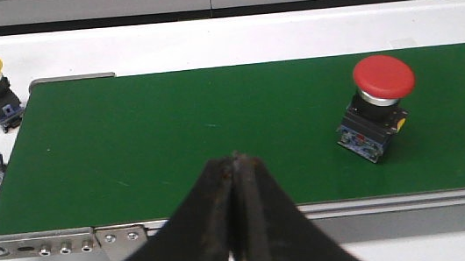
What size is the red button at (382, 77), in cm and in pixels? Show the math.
Actual span ≈ 3.8 cm
Endpoints: (354, 77), (414, 77)
Span in the image = 414 − 354 = 60 px
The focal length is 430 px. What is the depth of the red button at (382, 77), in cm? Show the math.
Depth = focal length × actual span / span in the image = 430 × 3.8 / 60 = 27.2 cm
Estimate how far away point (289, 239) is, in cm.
7.6
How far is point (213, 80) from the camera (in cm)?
39.4
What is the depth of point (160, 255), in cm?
7.1
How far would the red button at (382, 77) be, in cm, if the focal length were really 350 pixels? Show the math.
Depth = focal length × actual span / span in the image = 350 × 3.8 / 60 = 22.2 cm
